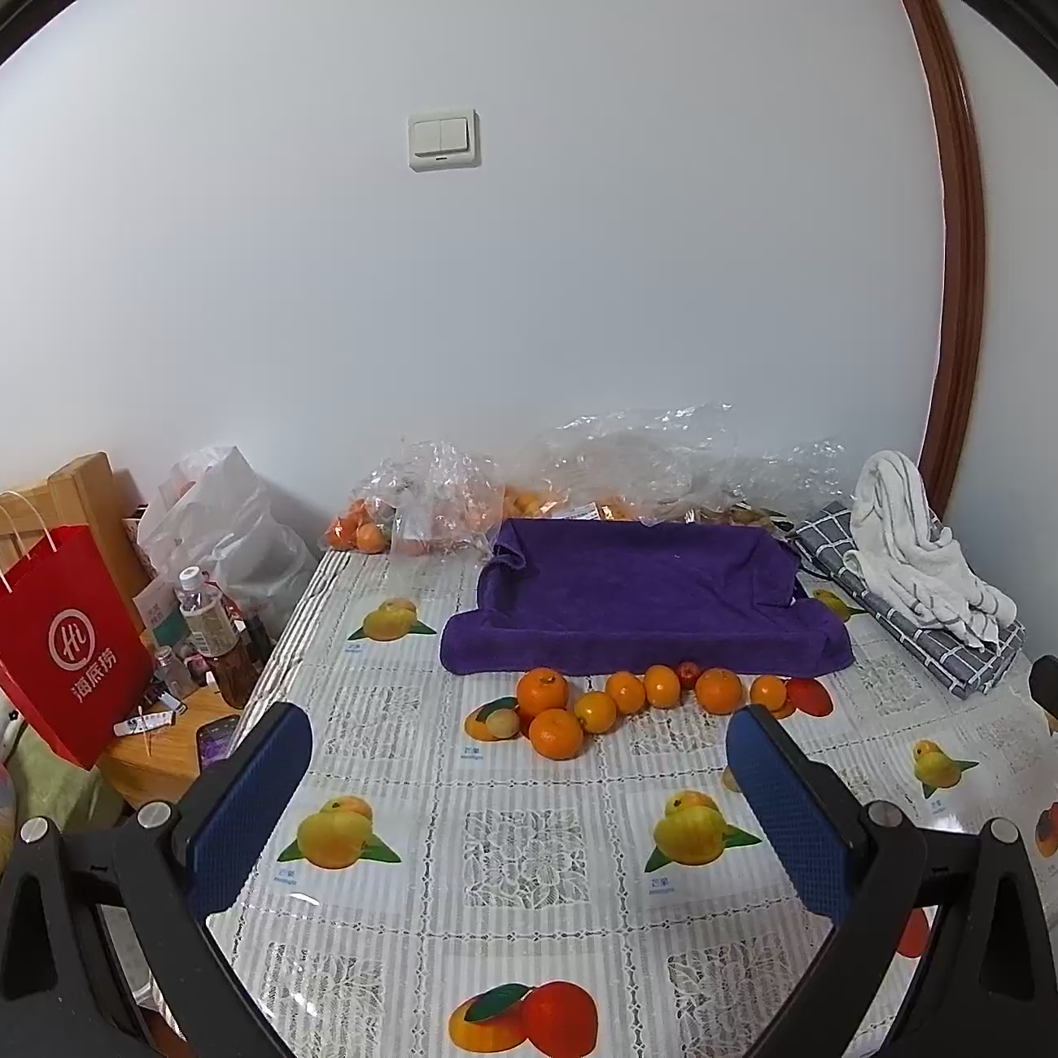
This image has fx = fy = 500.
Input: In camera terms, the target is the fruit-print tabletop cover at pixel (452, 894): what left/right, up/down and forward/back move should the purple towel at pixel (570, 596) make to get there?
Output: 9.5 cm left / 17.5 cm down / 25.6 cm back
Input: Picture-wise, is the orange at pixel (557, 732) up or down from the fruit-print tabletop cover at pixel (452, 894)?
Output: up
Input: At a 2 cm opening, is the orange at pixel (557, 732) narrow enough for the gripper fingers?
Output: no
